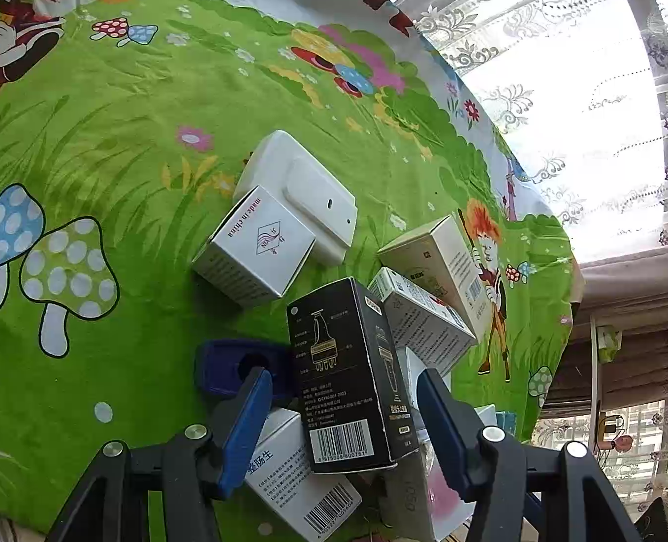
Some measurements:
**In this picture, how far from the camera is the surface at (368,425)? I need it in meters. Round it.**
It's about 0.10 m away.

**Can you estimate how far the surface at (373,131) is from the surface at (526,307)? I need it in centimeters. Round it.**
I'd say 35 cm.

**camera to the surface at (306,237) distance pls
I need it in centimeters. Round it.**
15 cm.

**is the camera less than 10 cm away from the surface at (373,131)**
No.

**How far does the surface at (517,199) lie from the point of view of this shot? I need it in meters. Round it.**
The depth is 0.51 m.

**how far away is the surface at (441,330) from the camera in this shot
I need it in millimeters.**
I'd say 172 mm.

